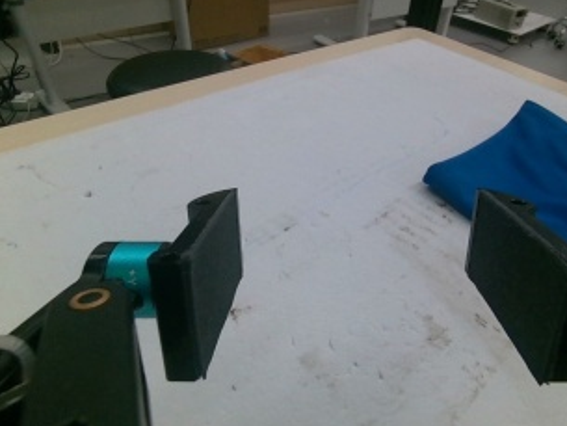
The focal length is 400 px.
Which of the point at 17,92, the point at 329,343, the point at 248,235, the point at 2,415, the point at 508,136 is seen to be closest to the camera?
the point at 2,415

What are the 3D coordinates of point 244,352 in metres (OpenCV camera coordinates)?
(-0.020, 0.074, 0.215)

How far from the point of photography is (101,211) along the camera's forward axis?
29.8cm

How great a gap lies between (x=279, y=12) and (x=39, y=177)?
8.687ft

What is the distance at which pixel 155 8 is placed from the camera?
5.620ft

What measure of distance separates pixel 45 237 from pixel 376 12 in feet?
7.06

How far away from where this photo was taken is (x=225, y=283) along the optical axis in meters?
0.10

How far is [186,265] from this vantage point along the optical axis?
76 mm

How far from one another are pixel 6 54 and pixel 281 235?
2.15m

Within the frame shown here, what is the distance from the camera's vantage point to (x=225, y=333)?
22.3 cm

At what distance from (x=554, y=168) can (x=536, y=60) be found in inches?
97.93

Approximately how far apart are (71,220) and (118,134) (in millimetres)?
117

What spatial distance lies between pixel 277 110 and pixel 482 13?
2.83 meters

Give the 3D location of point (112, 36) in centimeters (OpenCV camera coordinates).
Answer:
(-88.6, -92.2, 216.8)

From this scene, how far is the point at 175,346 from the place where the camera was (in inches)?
3.15

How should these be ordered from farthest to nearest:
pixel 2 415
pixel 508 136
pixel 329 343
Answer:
pixel 508 136 > pixel 329 343 > pixel 2 415

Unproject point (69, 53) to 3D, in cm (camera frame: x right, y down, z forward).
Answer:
(-110.0, -82.8, 216.8)

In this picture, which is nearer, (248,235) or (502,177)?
(248,235)

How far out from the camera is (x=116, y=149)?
359 mm

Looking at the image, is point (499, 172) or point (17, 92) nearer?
point (499, 172)

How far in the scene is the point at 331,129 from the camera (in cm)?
40.3

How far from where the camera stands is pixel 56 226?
0.28m
